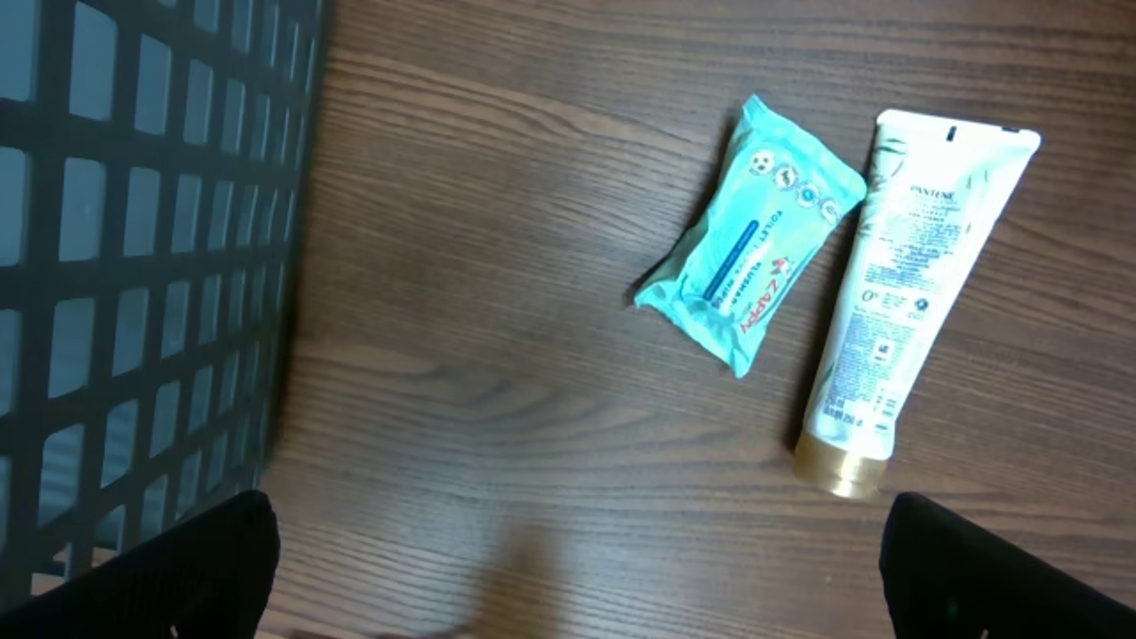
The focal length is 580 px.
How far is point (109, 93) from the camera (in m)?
0.151
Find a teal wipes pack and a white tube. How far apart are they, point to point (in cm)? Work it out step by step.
Teal wipes pack: at (790, 189), depth ≈ 30.3 cm
White tube: at (948, 162), depth ≈ 31.7 cm
Gap across the image ≈ 9.5 cm
Depth gap = 31.7 − 30.3 = 1.4 cm
Distance = √(gap across the image² + depth gap²) = √(9.5² + 1.4²) = 9.6 cm
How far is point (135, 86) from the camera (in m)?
0.161
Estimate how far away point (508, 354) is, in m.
0.348
